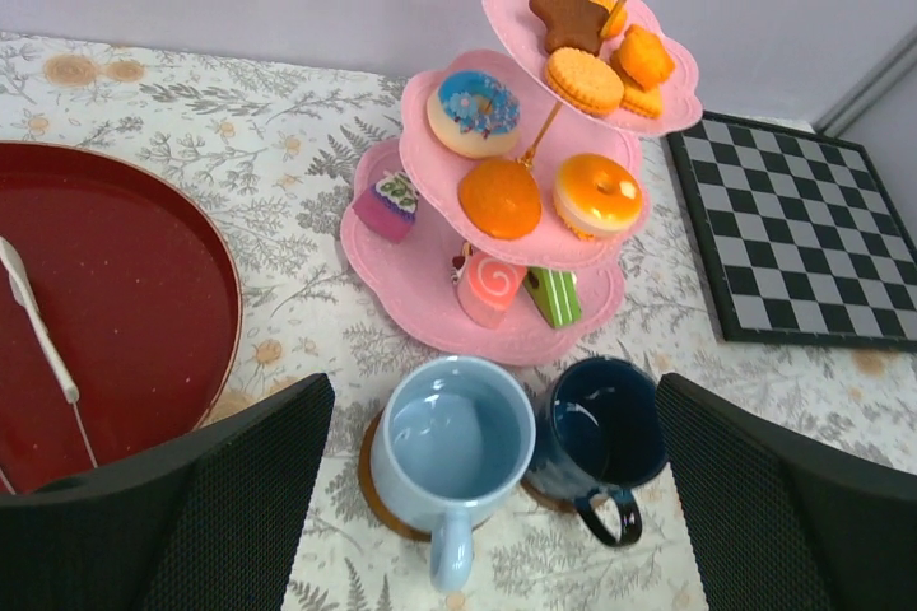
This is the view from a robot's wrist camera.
What's the lateral misalignment of the light-blue cup at (455, 438) relative to the jaws? Round it. Tell me briefly.
Approximately 0.03 m left.

Say whether the dark-blue cup at (597, 455) is left of the gripper. Answer yes or no.
No

What's the straight-line gap from fingertip to the round red tray at (121, 247)? Round it. Answer in a sentence.
It's 0.39 m.

What advance is still needed to bring the fingertips level with the pink pastry at (488, 285)? Round it. Tell me briefly.
Approx. 0.22 m.

How far should I advance the hand so its fingertips are level with the dark-blue cup at (597, 455)? Round it. Answer in a sentence.
The dark-blue cup at (597, 455) is 0.11 m ahead.

The pink pastry at (488, 285) is on the left or the right of the end effector? Tell me briefly.
Confirmed: left.

how much further does the gripper need to advance to be level with the light-blue cup at (455, 438)
Round it. Tell me briefly.
About 0.10 m, forward only.

